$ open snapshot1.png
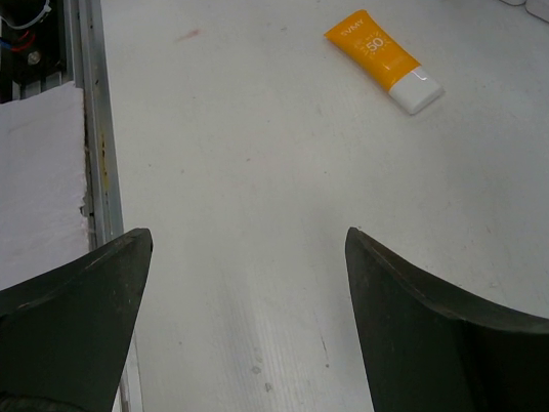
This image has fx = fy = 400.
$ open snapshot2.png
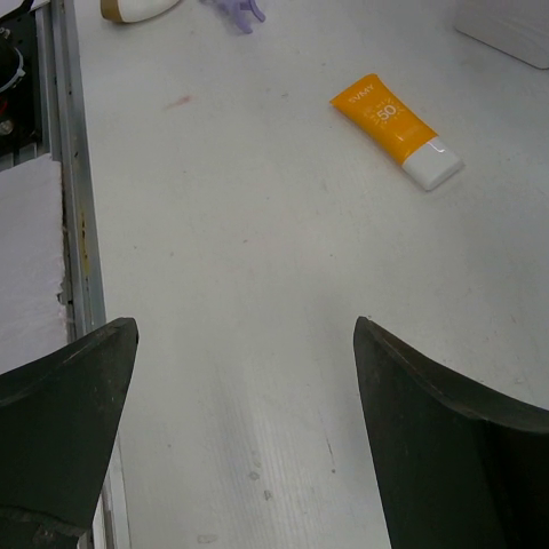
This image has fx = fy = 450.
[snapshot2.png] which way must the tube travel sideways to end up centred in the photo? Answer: Left
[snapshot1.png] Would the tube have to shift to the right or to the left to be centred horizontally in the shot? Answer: Left
